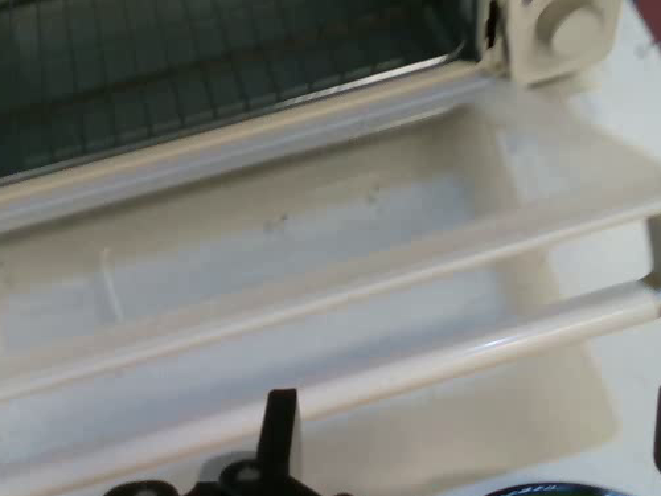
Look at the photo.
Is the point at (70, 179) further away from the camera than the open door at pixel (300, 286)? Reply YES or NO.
YES
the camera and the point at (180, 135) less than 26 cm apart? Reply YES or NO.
NO
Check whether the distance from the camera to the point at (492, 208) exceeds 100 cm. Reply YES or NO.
NO
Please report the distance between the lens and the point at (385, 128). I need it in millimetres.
The depth is 516 mm.
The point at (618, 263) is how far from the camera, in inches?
It's 19.7 in away.
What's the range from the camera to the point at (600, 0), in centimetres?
I'd estimate 50.5 cm.
